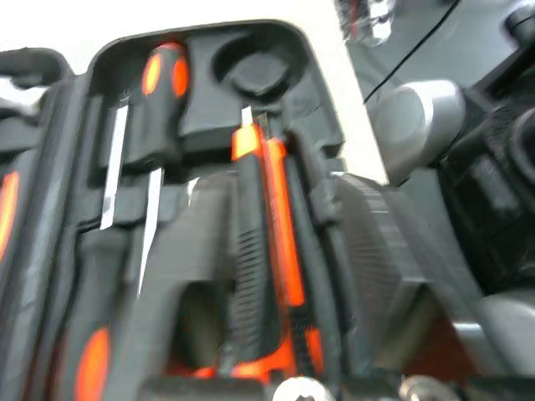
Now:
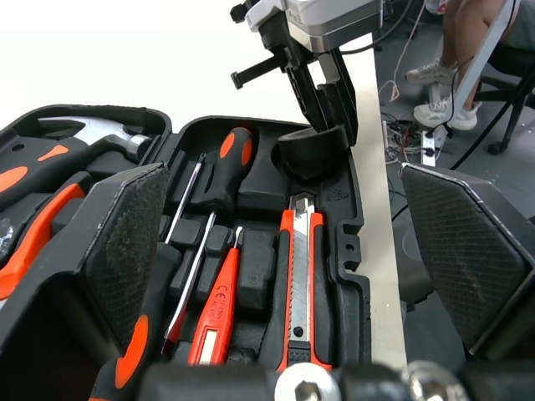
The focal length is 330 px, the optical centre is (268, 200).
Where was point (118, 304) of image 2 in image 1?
on the gripper
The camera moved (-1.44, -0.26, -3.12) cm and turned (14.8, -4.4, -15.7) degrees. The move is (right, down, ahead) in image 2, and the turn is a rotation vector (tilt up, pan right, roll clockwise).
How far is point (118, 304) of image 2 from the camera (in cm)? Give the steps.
Match in image 1: it moves with the camera, so can't triangulate
Estimated depth ≈ 6.5 cm
